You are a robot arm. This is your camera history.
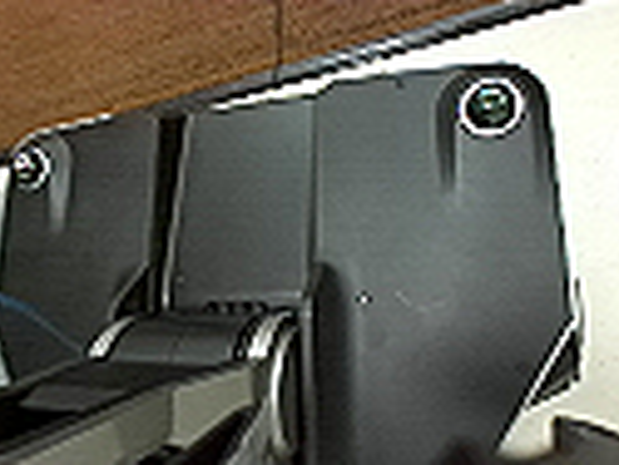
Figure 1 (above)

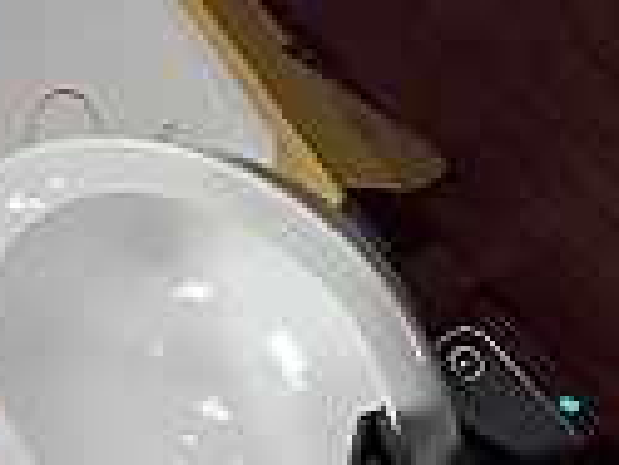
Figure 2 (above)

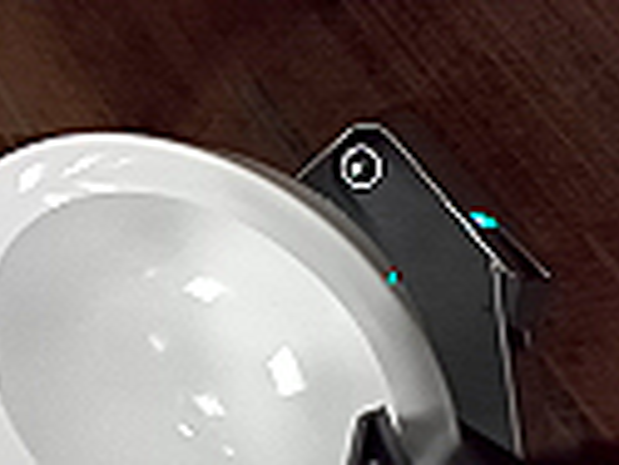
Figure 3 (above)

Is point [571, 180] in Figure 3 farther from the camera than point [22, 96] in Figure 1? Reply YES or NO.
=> NO
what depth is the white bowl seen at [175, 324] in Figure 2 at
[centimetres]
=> 16.9
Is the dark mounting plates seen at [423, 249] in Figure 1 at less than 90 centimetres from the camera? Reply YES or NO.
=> YES
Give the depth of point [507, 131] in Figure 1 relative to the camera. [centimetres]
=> 39.9
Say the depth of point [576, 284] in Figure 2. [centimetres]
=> 87.7
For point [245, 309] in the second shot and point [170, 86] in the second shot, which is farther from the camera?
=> point [170, 86] in the second shot
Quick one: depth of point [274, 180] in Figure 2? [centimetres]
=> 12.2
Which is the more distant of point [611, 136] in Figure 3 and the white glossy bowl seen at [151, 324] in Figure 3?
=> point [611, 136] in Figure 3
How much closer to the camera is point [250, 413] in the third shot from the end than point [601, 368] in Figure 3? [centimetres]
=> 47.5
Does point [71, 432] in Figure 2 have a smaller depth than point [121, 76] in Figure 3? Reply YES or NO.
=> YES
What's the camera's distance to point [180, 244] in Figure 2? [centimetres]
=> 15.3
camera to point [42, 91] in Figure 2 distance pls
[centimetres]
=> 43.7
